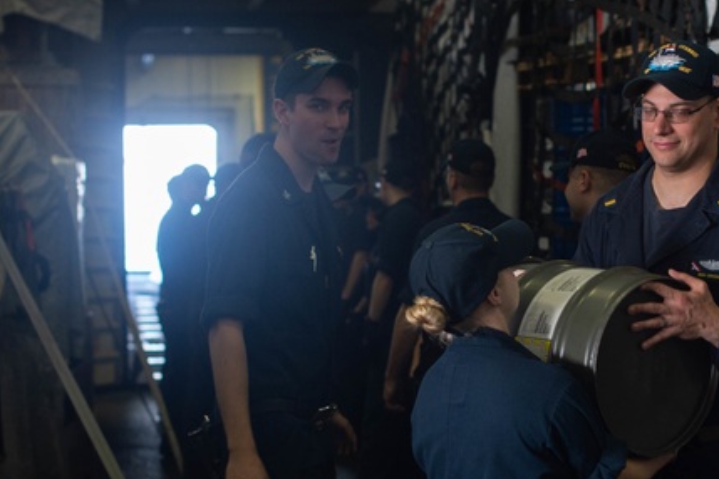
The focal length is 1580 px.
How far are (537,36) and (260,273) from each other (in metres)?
4.03

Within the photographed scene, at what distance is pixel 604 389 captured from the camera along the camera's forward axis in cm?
332

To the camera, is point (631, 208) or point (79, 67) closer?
point (631, 208)

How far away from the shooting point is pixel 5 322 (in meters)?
8.26

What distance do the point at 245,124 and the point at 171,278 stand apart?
15.8m

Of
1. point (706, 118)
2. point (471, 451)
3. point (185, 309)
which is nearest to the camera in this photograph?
point (471, 451)

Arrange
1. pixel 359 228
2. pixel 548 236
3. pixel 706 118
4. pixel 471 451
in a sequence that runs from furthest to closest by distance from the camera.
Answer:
1. pixel 359 228
2. pixel 548 236
3. pixel 706 118
4. pixel 471 451

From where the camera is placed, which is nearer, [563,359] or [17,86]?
[563,359]

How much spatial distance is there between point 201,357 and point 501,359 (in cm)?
144

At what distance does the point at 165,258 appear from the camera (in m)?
8.06

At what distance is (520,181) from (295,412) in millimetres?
4838

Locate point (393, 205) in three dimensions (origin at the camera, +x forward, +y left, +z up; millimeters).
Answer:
(8277, -177, 179)

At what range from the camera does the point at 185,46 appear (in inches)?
854

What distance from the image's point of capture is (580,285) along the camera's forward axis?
3463 millimetres

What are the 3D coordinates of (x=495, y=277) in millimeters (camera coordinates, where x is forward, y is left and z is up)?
(3312, -286, -79)

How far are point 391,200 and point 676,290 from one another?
5.23m

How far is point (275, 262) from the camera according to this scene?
424 centimetres

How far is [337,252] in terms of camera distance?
180 inches

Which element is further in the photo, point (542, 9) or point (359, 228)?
point (359, 228)

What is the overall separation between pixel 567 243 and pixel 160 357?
9454 mm

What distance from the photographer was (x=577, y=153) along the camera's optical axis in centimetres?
581

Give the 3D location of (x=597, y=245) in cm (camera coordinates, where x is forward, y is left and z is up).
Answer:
(413, -63, -1)

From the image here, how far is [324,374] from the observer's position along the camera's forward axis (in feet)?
14.2
